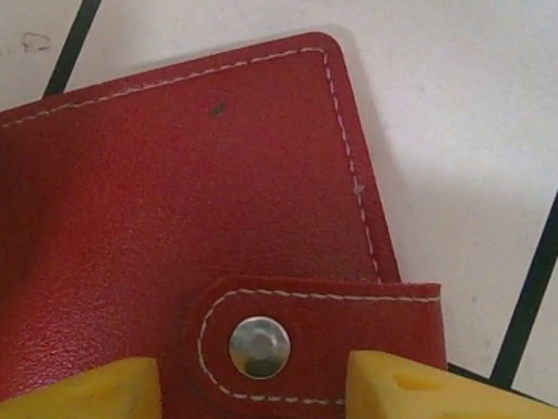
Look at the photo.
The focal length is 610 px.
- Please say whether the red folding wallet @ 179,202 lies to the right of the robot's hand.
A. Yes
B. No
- B
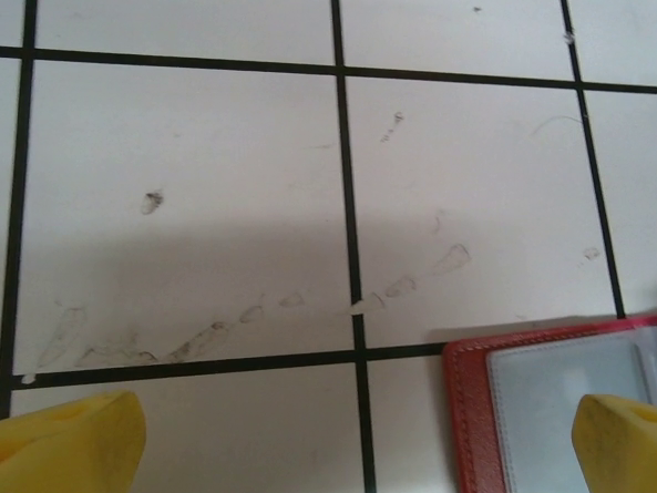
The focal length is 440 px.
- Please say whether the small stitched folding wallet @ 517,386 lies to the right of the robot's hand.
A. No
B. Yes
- B
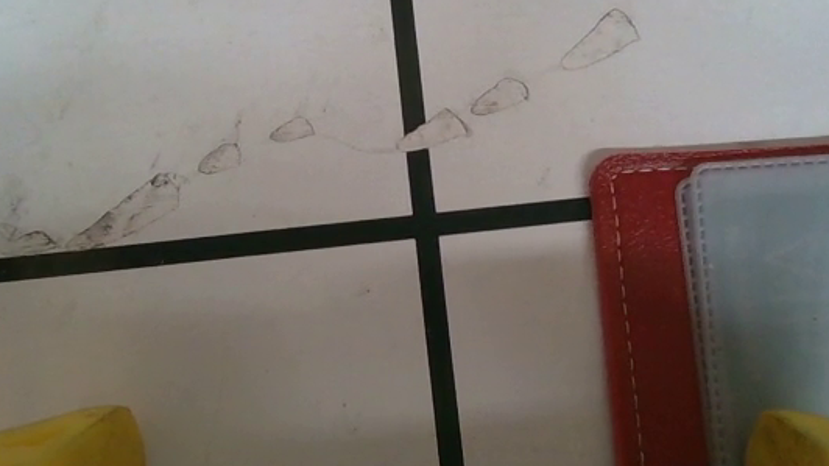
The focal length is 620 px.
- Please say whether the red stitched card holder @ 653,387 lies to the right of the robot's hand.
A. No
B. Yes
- B
